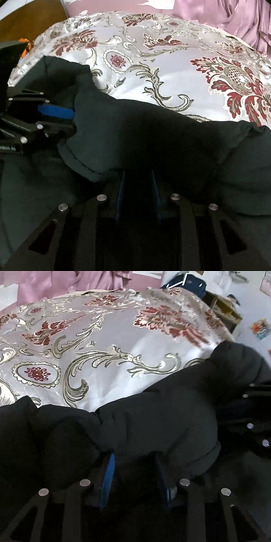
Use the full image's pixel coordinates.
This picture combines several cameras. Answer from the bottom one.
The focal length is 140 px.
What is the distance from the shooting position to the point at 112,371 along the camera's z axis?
0.179 meters

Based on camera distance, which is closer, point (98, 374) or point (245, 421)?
point (245, 421)

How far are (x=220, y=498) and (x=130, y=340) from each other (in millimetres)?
207

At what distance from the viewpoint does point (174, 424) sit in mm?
112

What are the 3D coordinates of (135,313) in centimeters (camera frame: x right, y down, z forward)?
(0.1, -17.6, 22.3)

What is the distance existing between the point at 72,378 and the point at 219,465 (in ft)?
0.682

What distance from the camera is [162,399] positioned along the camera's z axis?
0.120m

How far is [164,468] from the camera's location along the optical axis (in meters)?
0.082

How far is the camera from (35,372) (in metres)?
0.169

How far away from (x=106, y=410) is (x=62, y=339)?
8.14 inches

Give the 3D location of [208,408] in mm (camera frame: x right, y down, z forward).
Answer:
(71, 1, 124)

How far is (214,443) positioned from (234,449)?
2.9 cm

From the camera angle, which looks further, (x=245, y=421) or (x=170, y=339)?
(x=170, y=339)

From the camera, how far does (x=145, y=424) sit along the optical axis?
10.9 cm

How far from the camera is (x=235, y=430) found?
113 mm

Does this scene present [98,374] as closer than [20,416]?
No

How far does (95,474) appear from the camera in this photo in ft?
0.247

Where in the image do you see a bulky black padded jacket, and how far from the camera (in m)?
(147, 426), 0.109 m
